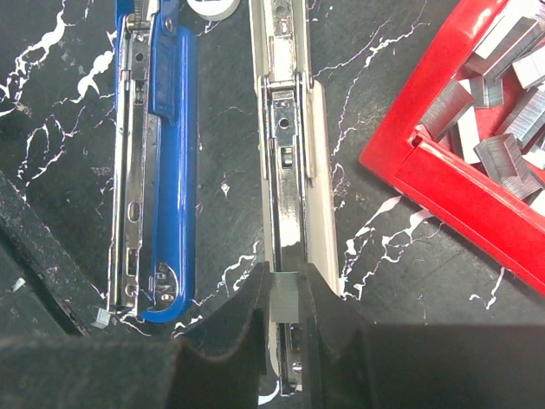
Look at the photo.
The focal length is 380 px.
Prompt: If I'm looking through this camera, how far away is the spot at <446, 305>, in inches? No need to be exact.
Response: Around 7 inches.

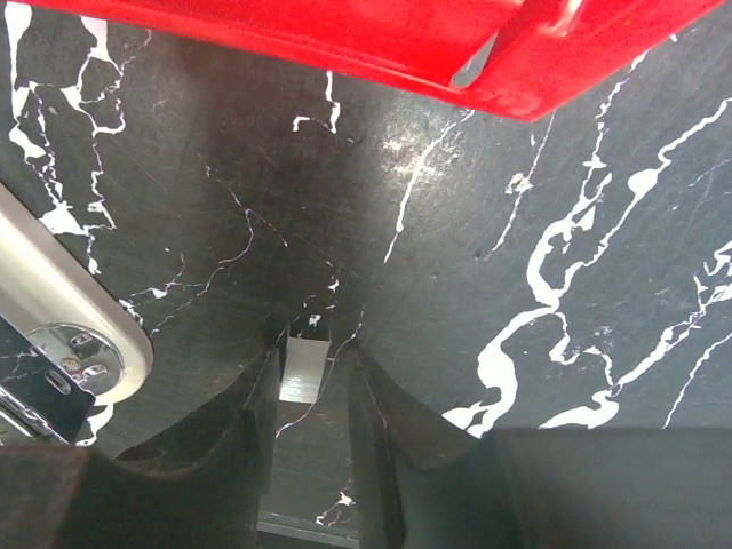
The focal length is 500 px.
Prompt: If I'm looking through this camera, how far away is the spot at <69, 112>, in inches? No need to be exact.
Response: Around 4 inches.

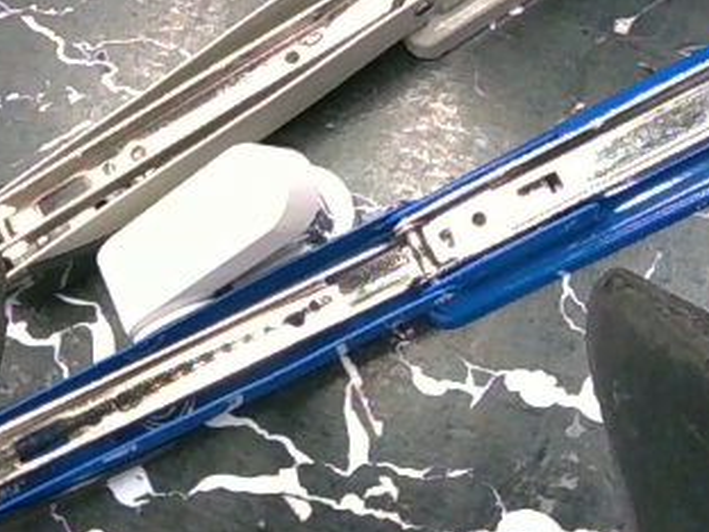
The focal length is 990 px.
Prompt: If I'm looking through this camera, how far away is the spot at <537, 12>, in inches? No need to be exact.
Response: Around 10 inches.

